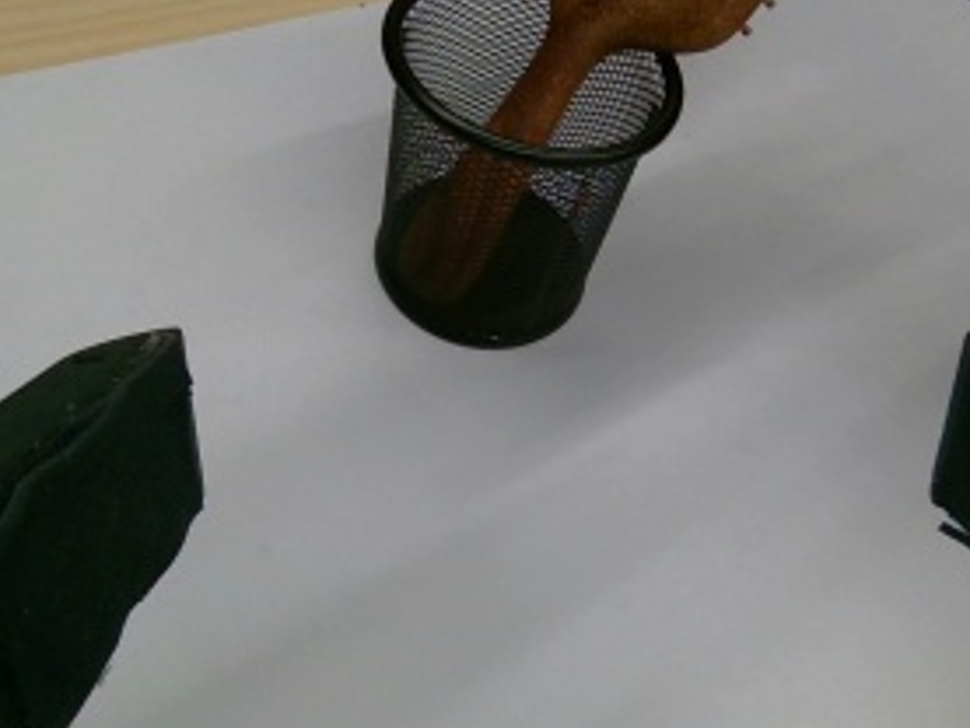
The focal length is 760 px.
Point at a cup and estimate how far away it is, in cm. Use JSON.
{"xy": [470, 15], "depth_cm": 24.5}
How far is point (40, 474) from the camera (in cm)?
6.2
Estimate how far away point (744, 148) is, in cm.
37.2
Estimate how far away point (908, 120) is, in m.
0.41
